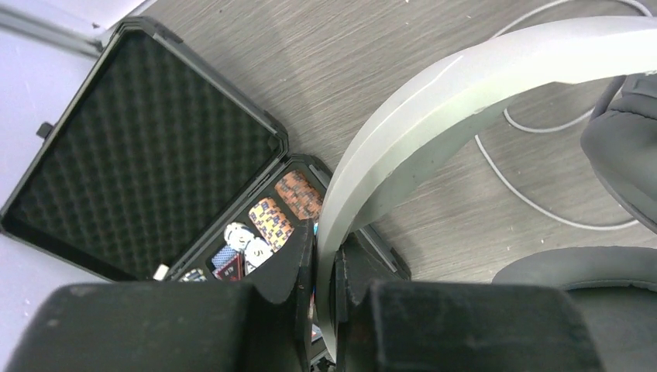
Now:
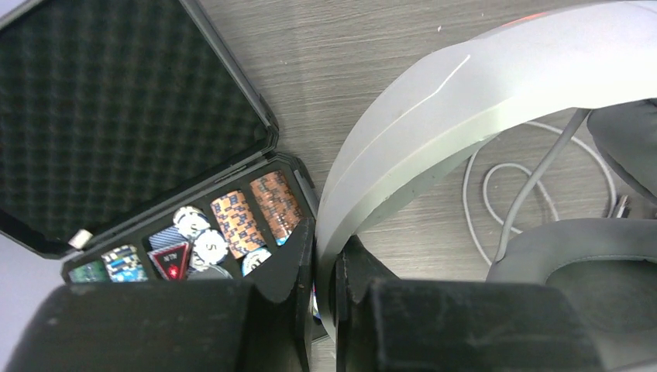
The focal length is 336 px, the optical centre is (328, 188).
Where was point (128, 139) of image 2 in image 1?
[174, 178]
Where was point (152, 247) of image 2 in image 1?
[215, 267]
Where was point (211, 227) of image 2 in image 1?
[254, 236]
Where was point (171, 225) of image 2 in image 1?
[224, 243]
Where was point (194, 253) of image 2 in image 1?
[247, 263]
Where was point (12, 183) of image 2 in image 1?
[105, 237]
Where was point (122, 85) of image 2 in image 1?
[157, 136]
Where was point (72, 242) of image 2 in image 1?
[156, 277]
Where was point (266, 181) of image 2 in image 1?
[286, 181]
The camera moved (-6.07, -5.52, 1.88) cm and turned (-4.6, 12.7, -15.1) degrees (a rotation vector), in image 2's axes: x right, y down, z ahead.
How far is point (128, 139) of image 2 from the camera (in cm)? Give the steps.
Same point in image 1: (174, 178)
Lens distortion: small
Without the rotation = (174, 178) rotated by (4.6, -12.7, 15.1) degrees = (84, 91)
Shift in y = 91 − 139 = -48 px
Pixels from centre = 91 − 188 = -97 px
Depth = (focal length × move down − pixels from centre × move ahead) ÷ shift = (336 × (-5.52) − (-97) × 1.88) ÷ (-48) = (-1854.72 − (-182.36)) ÷ (-48) = -1672.36 ÷ (-48) = 34.8 cm
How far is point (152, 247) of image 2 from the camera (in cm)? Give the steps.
Same point in image 1: (215, 267)
Lens distortion: small
Without the rotation = (215, 267) rotated by (4.6, -12.7, 15.1) degrees = (111, 201)
Shift in y = 201 − 247 = -46 px
Pixels from centre = 201 − 188 = 13 px
Depth = (focal length × move down − pixels from centre × move ahead) ÷ shift = (336 × (-5.52) − 13 × 1.88) ÷ (-46) = (-1854.72 − 24.44) ÷ (-46) = -1879.16 ÷ (-46) = 40.9 cm
